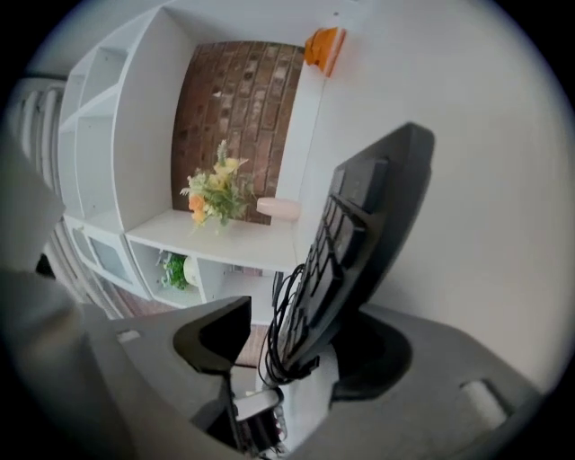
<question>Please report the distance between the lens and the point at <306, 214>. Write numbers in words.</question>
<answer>Thirty-two centimetres</answer>
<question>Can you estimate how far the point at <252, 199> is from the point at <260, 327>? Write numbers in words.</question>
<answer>One hundred two centimetres</answer>
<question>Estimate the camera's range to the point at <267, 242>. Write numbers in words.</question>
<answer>Thirty-nine centimetres</answer>
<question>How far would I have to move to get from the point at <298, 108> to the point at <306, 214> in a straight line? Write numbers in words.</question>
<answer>Thirty-six centimetres</answer>
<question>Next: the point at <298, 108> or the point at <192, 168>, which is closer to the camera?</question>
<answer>The point at <298, 108></answer>
